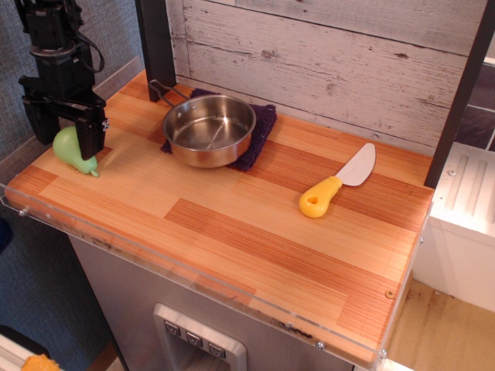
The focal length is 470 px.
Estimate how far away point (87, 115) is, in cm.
45.2
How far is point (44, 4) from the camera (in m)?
0.420
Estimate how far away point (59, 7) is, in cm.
41.5
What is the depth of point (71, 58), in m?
0.439
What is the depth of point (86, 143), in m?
0.462
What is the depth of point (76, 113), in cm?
46.2
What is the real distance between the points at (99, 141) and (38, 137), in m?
0.066
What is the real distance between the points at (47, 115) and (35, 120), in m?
0.020
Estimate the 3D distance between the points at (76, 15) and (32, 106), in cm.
10.3
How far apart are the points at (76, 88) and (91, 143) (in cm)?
5.6
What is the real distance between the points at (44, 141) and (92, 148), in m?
0.060
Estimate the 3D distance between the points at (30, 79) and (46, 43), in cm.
6.9
